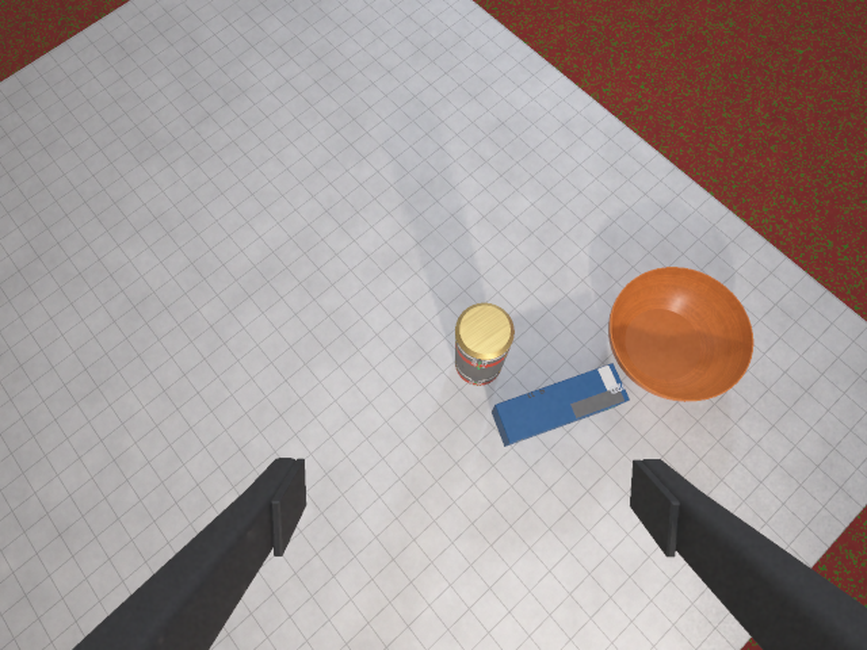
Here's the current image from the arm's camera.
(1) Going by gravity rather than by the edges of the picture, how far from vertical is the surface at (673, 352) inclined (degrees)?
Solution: 90
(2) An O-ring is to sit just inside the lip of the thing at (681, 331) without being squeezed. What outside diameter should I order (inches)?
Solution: 5.6
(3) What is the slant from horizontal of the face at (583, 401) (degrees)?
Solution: 0
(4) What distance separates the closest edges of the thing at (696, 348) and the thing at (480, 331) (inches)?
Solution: 4.3
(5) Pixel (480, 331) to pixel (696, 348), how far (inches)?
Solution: 11.1
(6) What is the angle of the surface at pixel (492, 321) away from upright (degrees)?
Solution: 90
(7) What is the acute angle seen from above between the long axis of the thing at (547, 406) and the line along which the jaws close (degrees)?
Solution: 19
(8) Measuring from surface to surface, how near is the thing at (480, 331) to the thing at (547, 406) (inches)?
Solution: 1.2
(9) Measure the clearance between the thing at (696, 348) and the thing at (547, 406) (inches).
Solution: 0.4
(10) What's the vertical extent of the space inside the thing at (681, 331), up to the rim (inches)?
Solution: 1.9
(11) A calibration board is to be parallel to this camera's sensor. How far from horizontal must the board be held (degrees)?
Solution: 17
